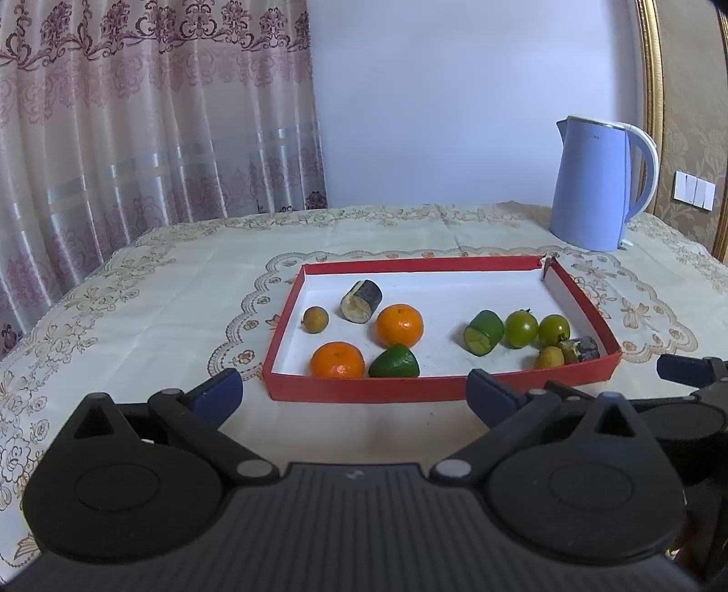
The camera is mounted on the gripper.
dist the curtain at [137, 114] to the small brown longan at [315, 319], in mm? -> 803 mm
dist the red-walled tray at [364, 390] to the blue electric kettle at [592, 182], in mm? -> 501 mm
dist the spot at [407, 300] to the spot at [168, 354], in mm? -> 271 mm
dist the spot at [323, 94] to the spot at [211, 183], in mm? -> 599 mm
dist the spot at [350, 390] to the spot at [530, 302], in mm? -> 242 mm
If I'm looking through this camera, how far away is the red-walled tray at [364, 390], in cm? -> 24.7 cm
